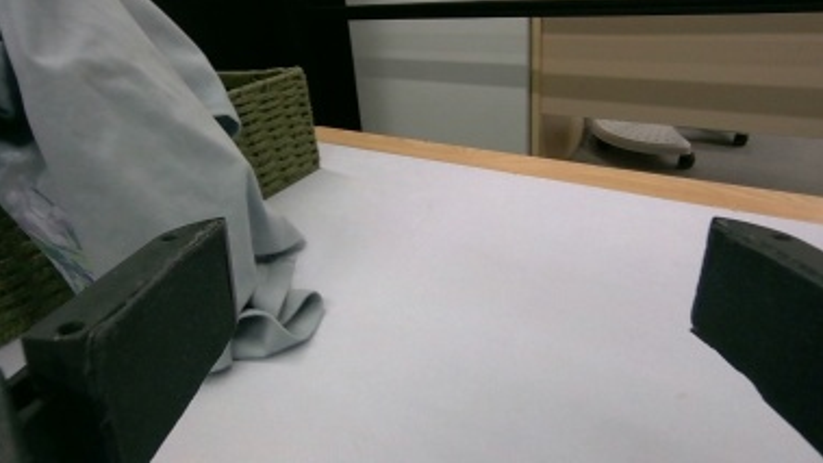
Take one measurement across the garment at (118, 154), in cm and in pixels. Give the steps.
Actual span ~ 16.8 cm
Opposite edges: (28, 234), (214, 71)
Span in pixels = sqrt((214 - 28)**2 + (234 - 71)**2) = 247 px
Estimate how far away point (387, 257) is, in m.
0.39
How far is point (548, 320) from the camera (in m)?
0.30
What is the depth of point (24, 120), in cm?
27.9
